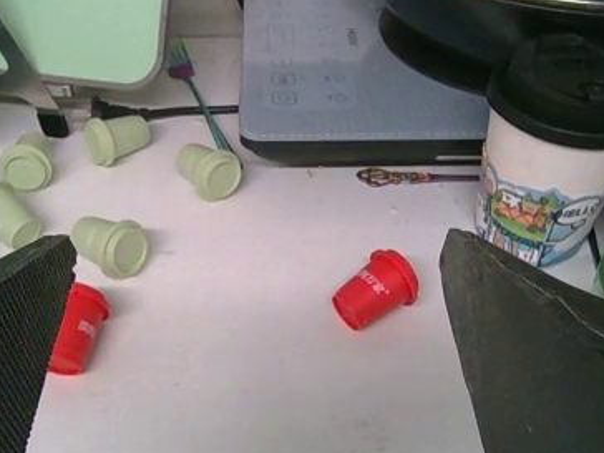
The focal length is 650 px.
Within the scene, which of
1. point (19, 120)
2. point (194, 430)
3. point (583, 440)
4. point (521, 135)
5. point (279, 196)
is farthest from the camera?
point (19, 120)

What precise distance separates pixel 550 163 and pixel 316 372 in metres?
0.17

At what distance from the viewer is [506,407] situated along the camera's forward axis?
0.12 m

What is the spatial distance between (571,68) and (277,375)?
0.23 meters

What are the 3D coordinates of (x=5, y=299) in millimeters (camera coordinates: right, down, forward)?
(-52, 13, 112)

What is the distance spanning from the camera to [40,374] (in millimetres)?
130

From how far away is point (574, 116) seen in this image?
33.8 cm

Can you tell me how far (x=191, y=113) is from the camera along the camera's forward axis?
530 millimetres

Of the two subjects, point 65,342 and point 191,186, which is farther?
point 191,186

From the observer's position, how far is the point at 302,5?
0.58 m

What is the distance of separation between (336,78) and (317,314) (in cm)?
19.0

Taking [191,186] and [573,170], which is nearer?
[573,170]

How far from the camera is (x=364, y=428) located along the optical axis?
339 millimetres

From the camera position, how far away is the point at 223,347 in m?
0.37

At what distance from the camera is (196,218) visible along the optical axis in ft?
1.45

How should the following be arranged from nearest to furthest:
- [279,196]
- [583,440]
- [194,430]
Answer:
[583,440]
[194,430]
[279,196]

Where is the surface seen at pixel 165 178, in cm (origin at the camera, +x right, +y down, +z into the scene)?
(-10.1, -3.5, 47.2)

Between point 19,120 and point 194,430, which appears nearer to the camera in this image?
point 194,430

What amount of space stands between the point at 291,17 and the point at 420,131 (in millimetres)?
190

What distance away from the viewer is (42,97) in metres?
0.49

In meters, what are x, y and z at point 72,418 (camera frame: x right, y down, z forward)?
(-0.118, 0.098, 0.333)

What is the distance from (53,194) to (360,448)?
27.3cm
